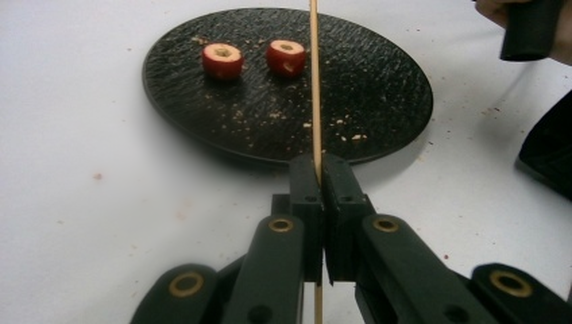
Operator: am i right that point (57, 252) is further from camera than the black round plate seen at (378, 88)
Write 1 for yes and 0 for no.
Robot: 0
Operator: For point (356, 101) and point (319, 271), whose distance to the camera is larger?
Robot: point (356, 101)
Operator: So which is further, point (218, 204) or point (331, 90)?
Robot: point (331, 90)
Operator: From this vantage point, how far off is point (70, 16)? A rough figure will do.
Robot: 11 inches
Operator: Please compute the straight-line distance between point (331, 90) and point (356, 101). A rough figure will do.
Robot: 1 inch
